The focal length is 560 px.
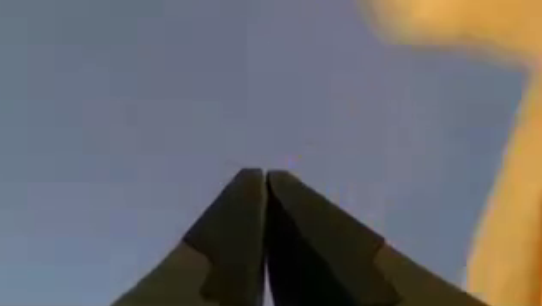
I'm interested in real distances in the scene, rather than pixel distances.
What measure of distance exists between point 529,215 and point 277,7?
0.106 metres

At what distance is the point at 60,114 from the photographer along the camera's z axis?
148mm

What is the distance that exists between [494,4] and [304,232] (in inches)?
4.52

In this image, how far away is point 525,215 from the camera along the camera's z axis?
0.187 meters

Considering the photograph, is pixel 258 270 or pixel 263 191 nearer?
pixel 258 270

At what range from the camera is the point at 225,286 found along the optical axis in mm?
64

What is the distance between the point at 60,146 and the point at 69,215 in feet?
0.071

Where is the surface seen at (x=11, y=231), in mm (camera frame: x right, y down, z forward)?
(-75, 23, 157)

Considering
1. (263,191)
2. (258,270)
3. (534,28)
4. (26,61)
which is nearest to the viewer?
(258,270)

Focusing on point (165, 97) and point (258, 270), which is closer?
point (258, 270)

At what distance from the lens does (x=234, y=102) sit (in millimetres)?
156

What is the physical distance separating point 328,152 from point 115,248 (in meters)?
0.069

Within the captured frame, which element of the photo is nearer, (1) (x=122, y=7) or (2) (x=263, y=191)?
(2) (x=263, y=191)

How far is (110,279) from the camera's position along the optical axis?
0.551 feet

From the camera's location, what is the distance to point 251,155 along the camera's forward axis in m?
0.163

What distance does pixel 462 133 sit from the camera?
0.569 ft

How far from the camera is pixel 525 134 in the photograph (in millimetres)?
178

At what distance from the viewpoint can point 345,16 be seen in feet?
0.507

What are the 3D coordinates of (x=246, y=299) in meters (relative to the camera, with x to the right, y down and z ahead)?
(-0.003, 0.016, 0.062)

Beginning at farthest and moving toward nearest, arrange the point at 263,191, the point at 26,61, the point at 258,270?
the point at 26,61
the point at 263,191
the point at 258,270

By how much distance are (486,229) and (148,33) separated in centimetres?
12.2

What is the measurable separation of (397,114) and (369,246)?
0.322 feet

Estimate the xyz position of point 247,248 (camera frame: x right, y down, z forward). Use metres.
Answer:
(-0.003, 0.012, 0.073)
